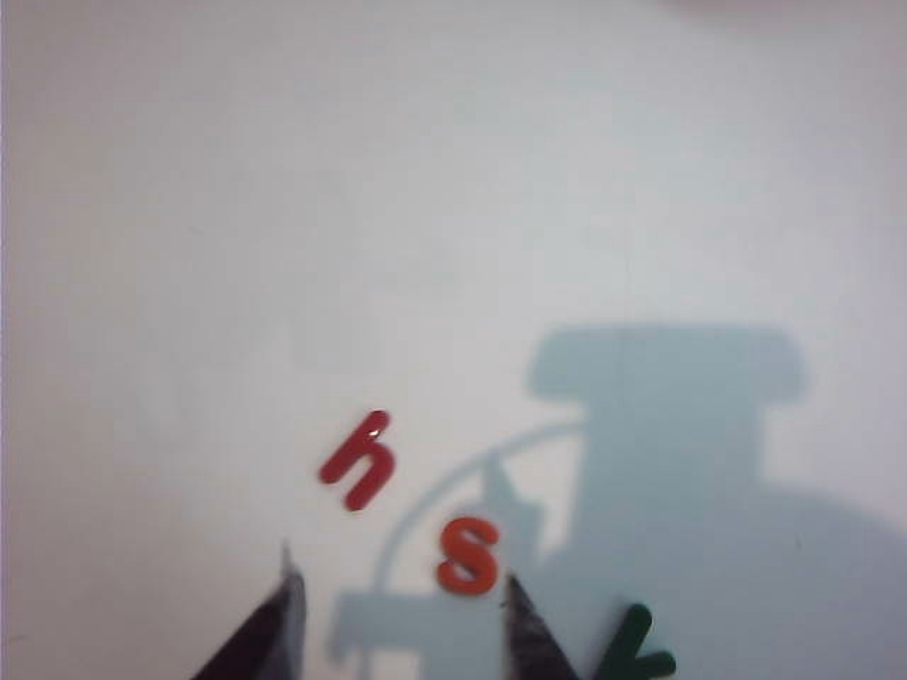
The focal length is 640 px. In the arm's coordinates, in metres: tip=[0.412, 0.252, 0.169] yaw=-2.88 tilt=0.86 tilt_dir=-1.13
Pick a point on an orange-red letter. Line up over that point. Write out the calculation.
Orange-red letter: at (468, 537)
Going straight down, the gripper lands at: (514, 560)
Error right in the image ~ -0.016 m
Error up in the image ~ 0.007 m
Image right, in the arm's axes = (cos(yaw), sin(yaw)) = (cos(-2.88), sin(-2.88)) = (-0.966, -0.259)
Image up, in the arm's axes = (-sin(yaw), cos(yaw)) = (0.259, -0.966)
Move = error right * image right + error up * image up = -0.016 * (-0.966, -0.259) + 0.007 * (0.259, -0.966) = (0.017, -0.003) m
New position = tip + move = (0.412, 0.252) + (0.017, -0.003) = (0.429, 0.249) m
Distance to move = sqrt(0.017**2 + (-0.003)**2) = 0.017 m
Lined up to begin with (within 0.02 m)? 0.017 < 0.02, so yes
